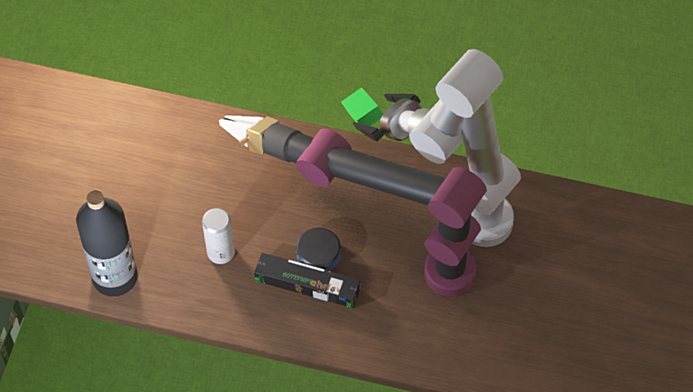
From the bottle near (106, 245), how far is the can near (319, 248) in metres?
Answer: 0.43 m
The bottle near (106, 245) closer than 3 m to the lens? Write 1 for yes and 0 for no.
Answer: 0
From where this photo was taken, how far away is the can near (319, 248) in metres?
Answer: 3.81 m
